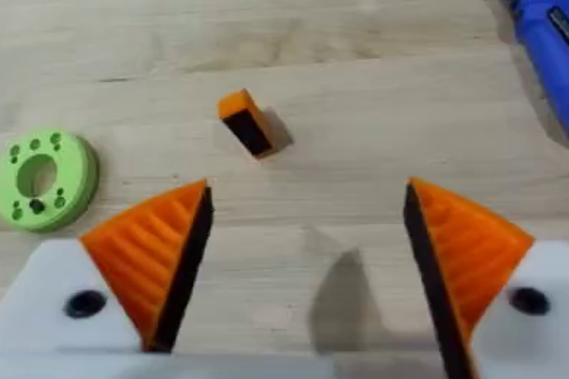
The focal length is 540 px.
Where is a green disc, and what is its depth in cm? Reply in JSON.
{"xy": [41, 201], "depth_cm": 43.5}
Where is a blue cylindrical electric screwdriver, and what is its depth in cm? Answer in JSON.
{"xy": [555, 13], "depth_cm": 37.3}
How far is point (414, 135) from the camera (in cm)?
40.9
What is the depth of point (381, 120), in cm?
41.9
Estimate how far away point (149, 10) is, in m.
0.497
